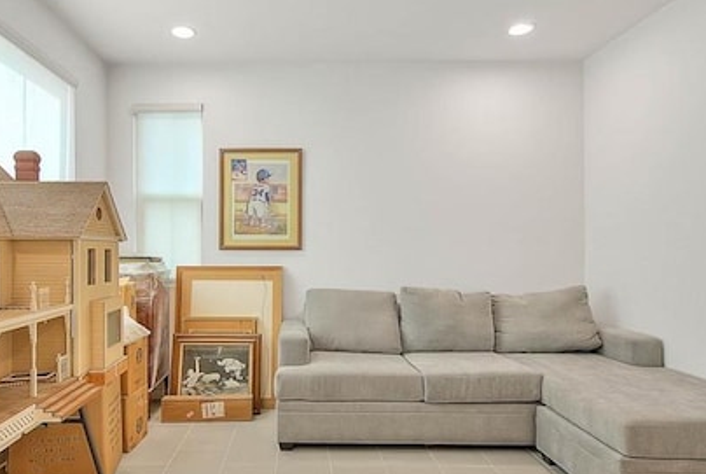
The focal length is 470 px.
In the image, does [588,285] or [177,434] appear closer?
[177,434]

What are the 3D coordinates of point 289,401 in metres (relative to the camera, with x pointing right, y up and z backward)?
(-0.41, -1.02, -2.90)

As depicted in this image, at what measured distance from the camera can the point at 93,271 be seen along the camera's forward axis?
6.66 feet

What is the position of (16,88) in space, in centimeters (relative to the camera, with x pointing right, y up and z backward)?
(-201, 88, -261)

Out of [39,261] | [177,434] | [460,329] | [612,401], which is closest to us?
[39,261]

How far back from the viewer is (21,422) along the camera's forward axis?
4.37 feet

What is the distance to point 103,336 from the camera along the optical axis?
79.7 inches

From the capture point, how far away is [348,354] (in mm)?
3455

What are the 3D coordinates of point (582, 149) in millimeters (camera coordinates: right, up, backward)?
(1885, 729, -4244)

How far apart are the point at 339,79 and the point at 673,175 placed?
2.44 m

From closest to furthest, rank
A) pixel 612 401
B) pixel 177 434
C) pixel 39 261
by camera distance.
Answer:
pixel 39 261, pixel 612 401, pixel 177 434

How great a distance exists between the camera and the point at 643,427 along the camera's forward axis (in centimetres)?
229

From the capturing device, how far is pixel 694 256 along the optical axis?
3.12 m

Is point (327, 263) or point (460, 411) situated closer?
point (460, 411)

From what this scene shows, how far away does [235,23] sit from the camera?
10.4 feet

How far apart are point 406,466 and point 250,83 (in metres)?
3.08

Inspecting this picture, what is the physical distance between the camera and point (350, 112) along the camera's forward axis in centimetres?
400

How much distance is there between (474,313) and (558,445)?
116 centimetres

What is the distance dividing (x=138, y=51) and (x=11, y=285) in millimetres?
2449

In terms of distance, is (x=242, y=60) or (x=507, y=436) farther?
(x=242, y=60)

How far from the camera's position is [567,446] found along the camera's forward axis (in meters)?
2.66

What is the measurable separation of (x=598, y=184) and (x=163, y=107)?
11.8ft

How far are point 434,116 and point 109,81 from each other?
2737 millimetres
